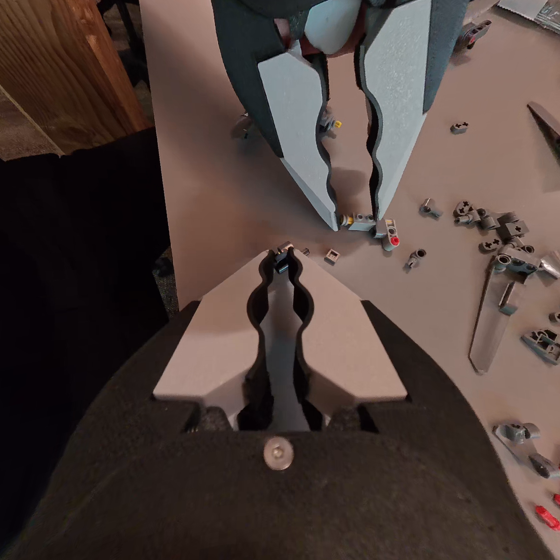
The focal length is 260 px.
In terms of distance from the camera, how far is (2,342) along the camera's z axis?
21.2 cm

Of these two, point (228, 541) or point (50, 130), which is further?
point (50, 130)

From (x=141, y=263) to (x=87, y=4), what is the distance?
1.493 feet

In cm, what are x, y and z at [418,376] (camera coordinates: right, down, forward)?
(3.7, 2.5, 6.8)

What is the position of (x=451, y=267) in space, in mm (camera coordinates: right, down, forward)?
(121, -9, 180)

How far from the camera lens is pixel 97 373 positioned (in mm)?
278

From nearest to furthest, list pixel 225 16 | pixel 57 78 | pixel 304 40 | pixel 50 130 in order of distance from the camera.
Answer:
1. pixel 225 16
2. pixel 304 40
3. pixel 57 78
4. pixel 50 130

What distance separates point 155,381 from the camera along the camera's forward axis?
6.7cm

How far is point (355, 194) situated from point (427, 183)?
6.1 cm

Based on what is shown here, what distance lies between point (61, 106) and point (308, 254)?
62.2 centimetres

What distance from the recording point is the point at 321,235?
179 mm

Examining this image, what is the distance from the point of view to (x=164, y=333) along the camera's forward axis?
0.265 ft

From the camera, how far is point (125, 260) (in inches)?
14.29

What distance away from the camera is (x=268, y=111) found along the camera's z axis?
120 mm

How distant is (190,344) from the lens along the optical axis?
0.254 ft

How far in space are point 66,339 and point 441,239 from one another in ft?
1.175

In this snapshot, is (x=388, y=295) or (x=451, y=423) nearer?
(x=451, y=423)

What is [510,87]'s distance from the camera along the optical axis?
23.9 cm

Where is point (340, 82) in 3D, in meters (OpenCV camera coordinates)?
(0.054, -0.175, 0.223)

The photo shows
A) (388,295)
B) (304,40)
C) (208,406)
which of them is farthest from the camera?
(388,295)

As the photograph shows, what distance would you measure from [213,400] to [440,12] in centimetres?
15.4

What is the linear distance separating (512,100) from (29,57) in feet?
2.203

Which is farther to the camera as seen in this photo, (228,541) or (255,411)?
(255,411)
